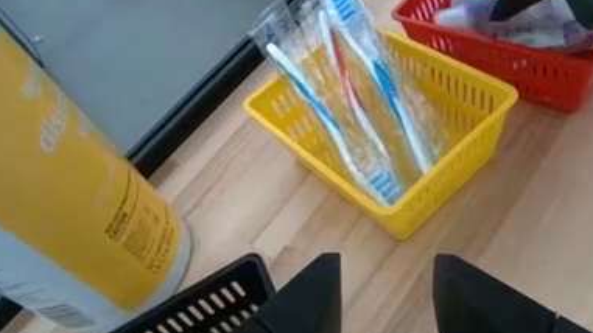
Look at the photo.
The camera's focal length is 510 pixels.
> How far forward is the white-and-blue toothbrush near [378, 182], measured from the fingertips along where the gripper points, in cm? Return JSON.
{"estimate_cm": 19.8}
> How much must you move, and which ways, to put your fingers on the yellow basket near [472, 100], in cm? Return JSON. Count right and up and forward as positive.
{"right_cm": 7.2, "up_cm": 0.1, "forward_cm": 23.0}
